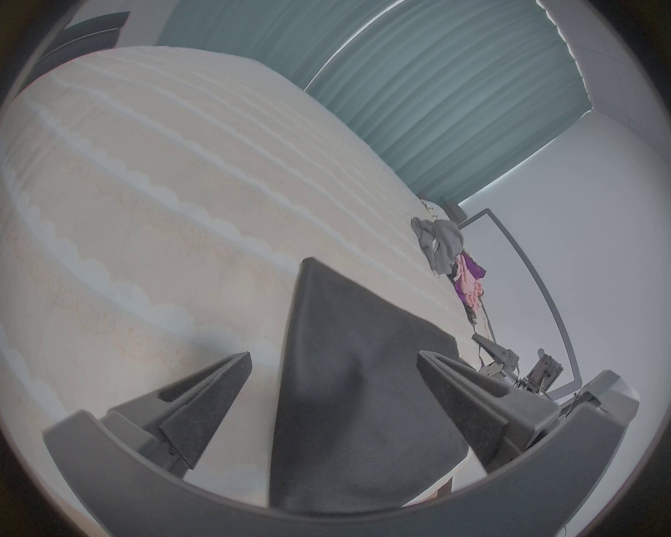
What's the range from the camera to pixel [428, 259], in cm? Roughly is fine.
Roughly 48 centimeters.

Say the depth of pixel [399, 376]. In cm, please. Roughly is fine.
About 15 centimeters.

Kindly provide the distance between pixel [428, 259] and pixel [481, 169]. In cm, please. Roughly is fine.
About 161 centimeters, straight-line.

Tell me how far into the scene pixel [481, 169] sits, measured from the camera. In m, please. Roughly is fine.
That's 1.25 meters.

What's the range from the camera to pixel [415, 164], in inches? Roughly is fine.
It's about 54 inches away.

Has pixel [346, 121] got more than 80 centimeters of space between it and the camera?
yes

